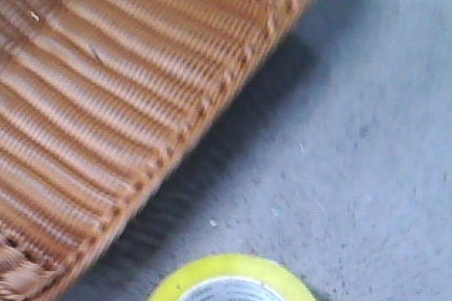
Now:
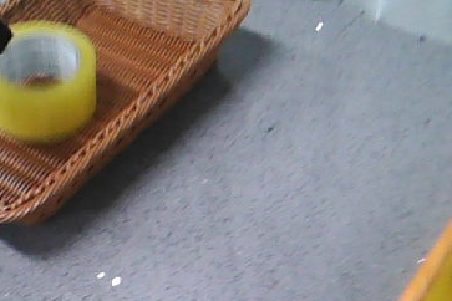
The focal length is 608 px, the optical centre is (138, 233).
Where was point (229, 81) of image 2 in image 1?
[308, 49]
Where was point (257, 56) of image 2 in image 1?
[346, 9]
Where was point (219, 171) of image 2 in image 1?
[295, 197]
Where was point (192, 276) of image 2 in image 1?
out of view
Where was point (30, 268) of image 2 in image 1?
out of view
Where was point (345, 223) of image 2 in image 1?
out of view
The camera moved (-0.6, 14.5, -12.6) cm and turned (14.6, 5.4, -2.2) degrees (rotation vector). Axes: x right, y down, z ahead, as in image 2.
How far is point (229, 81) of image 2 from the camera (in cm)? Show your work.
Match in image 1: (308, 49)
Lens distortion: small
With the camera's turn undone = (308, 49) rotated by (-14.6, -5.4, 2.2) degrees = (245, 217)
Disparity in y = 217 − 81 = 136 px
Pixels from centre = 217 − 233 = -16 px
Depth = (focal length × move down − pixels from centre × move ahead) / disparity = (608 × 14.5 − (-16) × (-12.6)) / 136 = (8816 − 201.6) / 136 = 8614.4 / 136 = 63.3 cm
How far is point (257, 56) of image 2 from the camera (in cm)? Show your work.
Match in image 1: (346, 9)
Lens distortion: small
With the camera's turn undone = (346, 9) rotated by (-14.6, -5.4, 2.2) degrees = (279, 183)
Disparity in y = 183 − 56 = 127 px
Pixels from centre = 183 − 233 = -50 px
Depth = (focal length × move down − pixels from centre × move ahead) / disparity = (608 × 14.5 − (-50) × (-12.6)) / 127 = (8816 − 630) / 127 = 8186 / 127 = 64.5 cm
